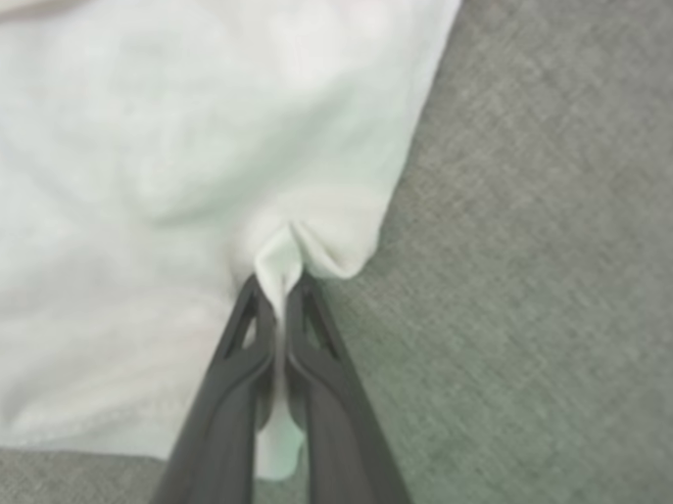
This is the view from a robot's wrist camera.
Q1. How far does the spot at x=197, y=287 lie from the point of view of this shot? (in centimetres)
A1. 9.6 cm

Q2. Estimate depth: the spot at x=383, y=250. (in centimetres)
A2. 10.1 cm

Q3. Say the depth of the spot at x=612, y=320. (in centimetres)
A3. 10.9 cm

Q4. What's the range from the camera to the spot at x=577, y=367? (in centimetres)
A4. 10.8 cm

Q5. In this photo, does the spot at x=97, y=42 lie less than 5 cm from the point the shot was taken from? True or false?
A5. false

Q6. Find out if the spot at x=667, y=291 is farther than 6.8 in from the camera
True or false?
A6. false

